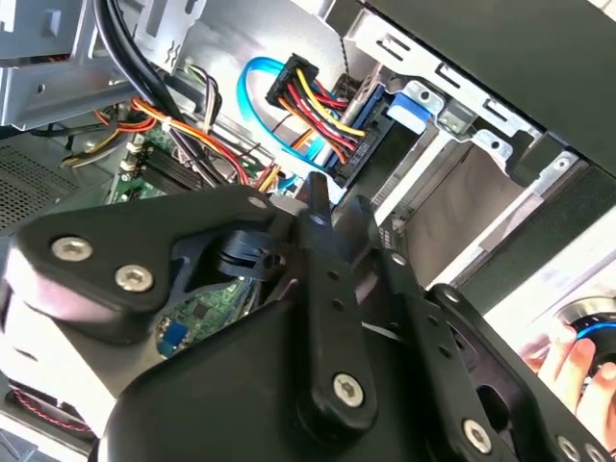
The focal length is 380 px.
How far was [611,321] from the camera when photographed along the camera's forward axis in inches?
13.19

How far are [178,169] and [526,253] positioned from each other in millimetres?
285

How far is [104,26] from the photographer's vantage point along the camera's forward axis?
7.51 inches

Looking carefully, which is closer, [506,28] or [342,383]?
[342,383]

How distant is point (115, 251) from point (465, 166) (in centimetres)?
26.8

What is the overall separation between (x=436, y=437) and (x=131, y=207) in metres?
0.078

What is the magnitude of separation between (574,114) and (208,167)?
0.719 ft

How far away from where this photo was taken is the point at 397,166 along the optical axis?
6.79 inches

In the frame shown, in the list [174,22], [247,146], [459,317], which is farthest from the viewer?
[247,146]

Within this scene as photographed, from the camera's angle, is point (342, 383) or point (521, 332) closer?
point (342, 383)

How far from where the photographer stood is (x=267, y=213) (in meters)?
0.110

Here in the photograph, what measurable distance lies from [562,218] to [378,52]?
97 millimetres

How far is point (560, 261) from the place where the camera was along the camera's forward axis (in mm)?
343

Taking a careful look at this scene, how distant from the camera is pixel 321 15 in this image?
13.7 centimetres

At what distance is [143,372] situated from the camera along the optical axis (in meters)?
0.061

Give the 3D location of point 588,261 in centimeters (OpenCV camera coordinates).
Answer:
(25.3, 2.9, 33.8)

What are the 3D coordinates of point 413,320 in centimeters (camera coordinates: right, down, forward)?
(2.6, 2.2, 9.2)

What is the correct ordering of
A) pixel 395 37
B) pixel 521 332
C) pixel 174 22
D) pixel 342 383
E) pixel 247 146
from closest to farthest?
pixel 342 383, pixel 395 37, pixel 174 22, pixel 247 146, pixel 521 332

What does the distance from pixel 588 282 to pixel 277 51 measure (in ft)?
1.129

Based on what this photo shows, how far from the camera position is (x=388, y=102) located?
0.160m

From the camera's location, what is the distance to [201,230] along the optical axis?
90 mm

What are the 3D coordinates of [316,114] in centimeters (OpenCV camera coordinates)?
(0.4, -5.0, 16.7)

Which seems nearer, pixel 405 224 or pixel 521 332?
pixel 405 224
